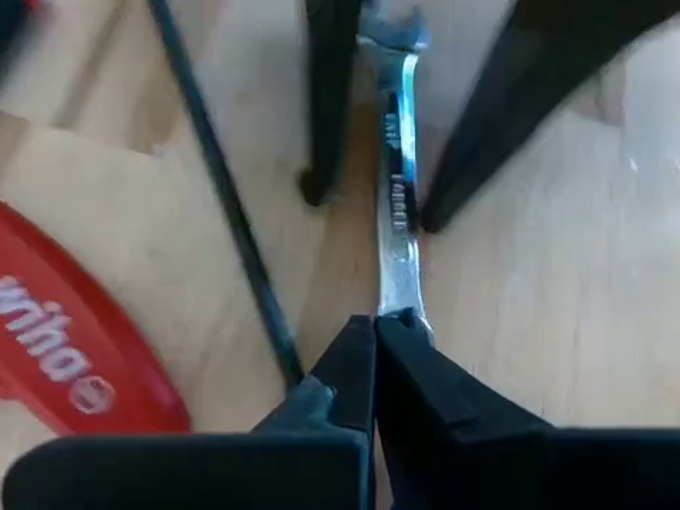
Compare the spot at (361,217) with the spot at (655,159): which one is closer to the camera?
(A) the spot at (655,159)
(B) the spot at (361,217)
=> B
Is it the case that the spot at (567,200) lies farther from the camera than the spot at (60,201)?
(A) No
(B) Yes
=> B
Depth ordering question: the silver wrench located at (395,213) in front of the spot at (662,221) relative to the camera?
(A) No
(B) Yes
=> B
